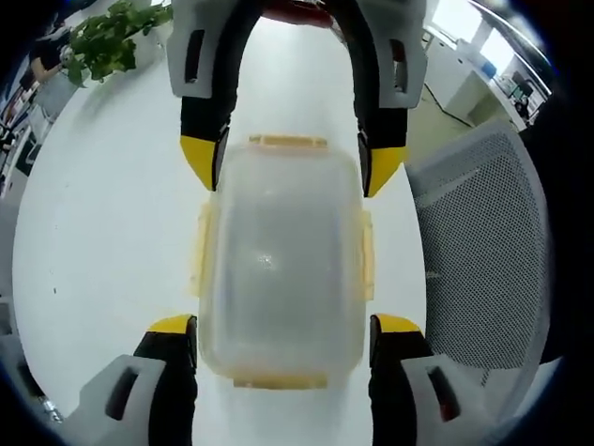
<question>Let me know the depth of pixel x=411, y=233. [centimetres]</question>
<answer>About 21.3 cm</answer>
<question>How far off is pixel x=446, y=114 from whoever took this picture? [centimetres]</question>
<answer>About 158.6 cm</answer>
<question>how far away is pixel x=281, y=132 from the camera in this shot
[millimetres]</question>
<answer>About 236 mm</answer>
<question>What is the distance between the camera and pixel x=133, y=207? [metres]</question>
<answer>About 0.191 m</answer>
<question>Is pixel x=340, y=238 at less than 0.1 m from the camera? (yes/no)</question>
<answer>No</answer>
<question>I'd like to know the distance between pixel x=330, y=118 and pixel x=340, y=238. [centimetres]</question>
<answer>About 17.2 cm</answer>
